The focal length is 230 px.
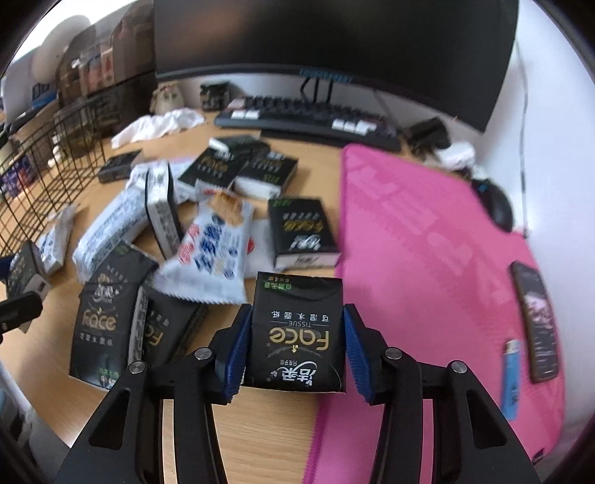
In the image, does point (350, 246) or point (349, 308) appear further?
point (350, 246)

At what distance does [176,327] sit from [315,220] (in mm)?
132

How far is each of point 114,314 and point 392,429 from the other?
13.4 cm

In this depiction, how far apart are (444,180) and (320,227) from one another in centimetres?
27.9

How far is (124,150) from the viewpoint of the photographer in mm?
301

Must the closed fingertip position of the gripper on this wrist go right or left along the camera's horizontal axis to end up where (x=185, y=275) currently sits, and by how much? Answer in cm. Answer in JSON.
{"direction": "left", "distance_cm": 6.6}

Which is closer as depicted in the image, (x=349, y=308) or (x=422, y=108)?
(x=349, y=308)

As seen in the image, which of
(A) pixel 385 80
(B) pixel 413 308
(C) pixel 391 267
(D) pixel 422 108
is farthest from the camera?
(D) pixel 422 108

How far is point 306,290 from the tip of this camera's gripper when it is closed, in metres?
0.021

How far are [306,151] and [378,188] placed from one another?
117mm

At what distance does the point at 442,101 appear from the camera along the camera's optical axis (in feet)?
0.810

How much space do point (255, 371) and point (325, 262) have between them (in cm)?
10.5

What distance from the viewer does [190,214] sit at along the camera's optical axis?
0.679 feet

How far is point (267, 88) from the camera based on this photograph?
1.341ft

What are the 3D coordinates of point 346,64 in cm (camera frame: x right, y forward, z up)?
(7.1, 24.0, 26.3)

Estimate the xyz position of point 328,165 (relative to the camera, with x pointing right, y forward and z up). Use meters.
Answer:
(0.043, 0.288, 0.112)

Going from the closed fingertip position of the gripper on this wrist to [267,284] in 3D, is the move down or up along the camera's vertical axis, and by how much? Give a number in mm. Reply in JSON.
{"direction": "up", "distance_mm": 19}

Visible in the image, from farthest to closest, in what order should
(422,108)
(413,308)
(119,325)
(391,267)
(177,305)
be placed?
(422,108), (391,267), (413,308), (177,305), (119,325)

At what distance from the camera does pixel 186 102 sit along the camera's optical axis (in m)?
0.425

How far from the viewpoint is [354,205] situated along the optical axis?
23.3cm

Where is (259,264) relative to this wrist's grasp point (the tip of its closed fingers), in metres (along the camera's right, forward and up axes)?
(-0.030, 0.047, 0.026)

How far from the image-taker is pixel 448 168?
32.7 cm

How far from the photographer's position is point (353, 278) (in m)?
0.176

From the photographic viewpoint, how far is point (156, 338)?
0.361ft

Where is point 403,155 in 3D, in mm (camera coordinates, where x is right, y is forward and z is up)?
(186, 344, 164)

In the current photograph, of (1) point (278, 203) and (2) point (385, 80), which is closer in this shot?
(1) point (278, 203)

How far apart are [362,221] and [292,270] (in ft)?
0.296
